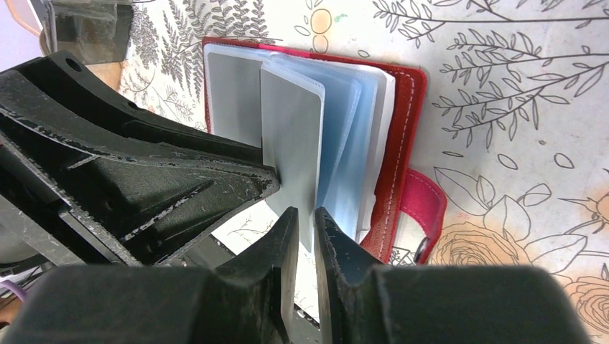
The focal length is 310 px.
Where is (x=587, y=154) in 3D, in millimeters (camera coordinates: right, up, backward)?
(86, 6, -94)

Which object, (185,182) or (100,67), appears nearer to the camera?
(185,182)

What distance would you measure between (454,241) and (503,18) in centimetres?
8.6

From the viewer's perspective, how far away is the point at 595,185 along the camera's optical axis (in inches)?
3.73

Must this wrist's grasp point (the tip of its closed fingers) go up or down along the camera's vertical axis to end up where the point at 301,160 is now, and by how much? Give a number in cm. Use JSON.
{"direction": "up", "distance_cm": 2.5}

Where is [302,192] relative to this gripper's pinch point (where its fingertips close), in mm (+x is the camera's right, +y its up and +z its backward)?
(-2, 10, -5)

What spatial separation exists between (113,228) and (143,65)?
22.2cm

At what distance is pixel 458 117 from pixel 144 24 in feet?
0.919

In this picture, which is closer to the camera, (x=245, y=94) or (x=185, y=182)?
(x=185, y=182)

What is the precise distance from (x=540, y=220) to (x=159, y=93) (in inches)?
12.13

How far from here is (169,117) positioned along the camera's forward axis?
0.969 ft

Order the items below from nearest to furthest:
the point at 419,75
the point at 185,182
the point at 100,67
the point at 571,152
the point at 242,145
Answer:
the point at 571,152 < the point at 419,75 < the point at 185,182 < the point at 242,145 < the point at 100,67

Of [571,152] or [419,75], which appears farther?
[419,75]

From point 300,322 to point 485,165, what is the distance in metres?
0.189

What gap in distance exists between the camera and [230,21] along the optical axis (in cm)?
19.0

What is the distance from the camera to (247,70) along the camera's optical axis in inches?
6.88

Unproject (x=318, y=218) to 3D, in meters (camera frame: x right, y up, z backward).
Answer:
(0.004, -0.017, -0.125)

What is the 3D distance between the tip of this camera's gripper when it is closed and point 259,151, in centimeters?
5.3

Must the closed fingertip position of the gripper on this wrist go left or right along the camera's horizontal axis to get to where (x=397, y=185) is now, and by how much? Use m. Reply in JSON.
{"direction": "right", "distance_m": 0.041}

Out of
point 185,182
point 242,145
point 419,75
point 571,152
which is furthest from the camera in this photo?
point 242,145

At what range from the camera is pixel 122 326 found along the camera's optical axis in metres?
0.030

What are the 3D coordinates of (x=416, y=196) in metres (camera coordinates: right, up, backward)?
(0.048, -0.009, -0.136)

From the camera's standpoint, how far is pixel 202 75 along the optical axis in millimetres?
233

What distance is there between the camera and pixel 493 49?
4.02 inches

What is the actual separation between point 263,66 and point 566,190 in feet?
0.436

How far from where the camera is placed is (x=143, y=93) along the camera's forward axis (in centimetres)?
32.6

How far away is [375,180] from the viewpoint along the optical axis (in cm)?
14.1
